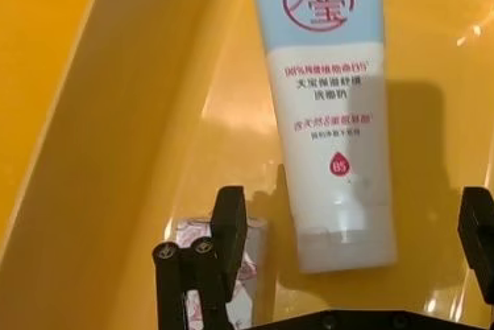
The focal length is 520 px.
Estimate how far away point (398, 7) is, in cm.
30.3
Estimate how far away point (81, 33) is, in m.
0.173
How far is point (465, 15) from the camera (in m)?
0.306
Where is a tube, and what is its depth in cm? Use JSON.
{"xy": [318, 1], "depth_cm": 21.8}
